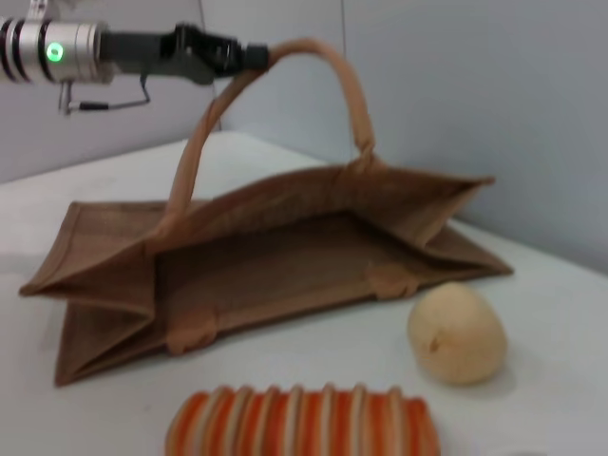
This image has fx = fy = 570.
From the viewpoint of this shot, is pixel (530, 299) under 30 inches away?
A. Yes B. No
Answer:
A. Yes
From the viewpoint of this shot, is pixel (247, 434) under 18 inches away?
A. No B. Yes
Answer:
B. Yes
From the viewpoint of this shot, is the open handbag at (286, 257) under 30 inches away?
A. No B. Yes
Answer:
B. Yes
